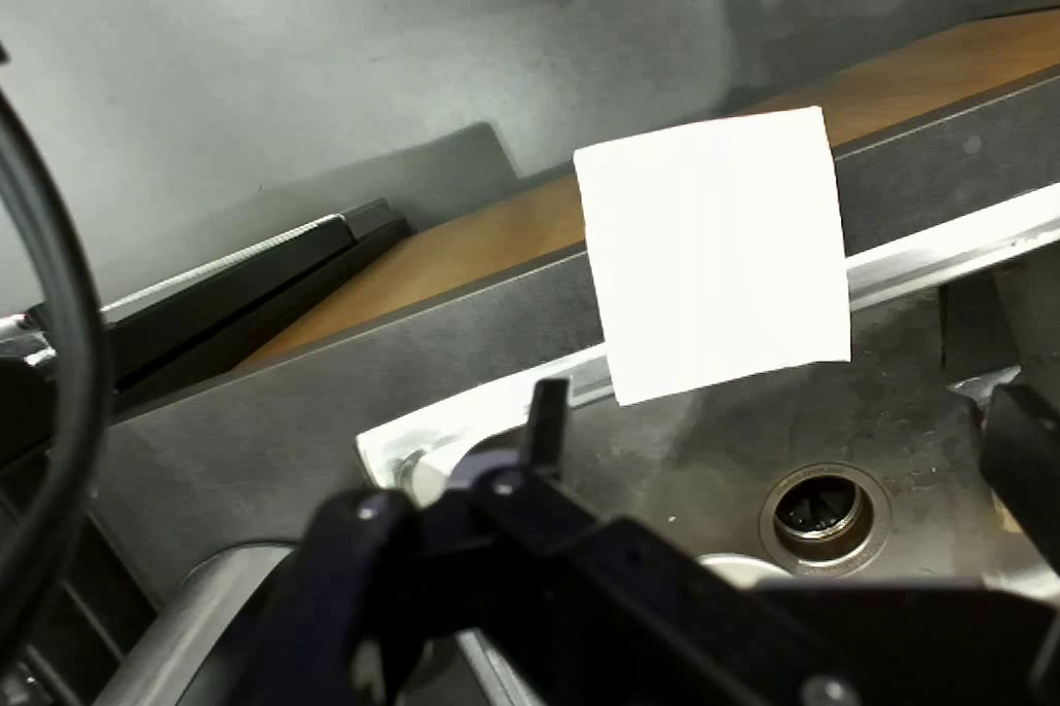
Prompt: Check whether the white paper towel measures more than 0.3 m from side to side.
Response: Nope.

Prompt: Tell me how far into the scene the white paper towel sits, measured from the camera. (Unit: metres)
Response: 0.425 m.

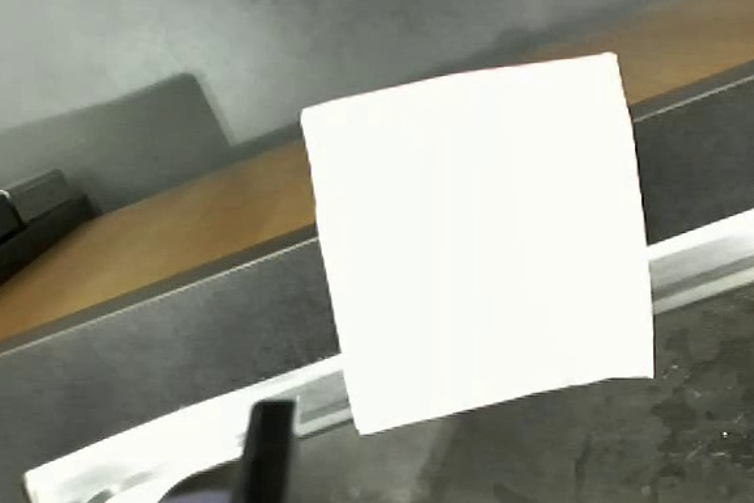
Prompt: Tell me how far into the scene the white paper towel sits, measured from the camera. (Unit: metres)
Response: 0.425 m.

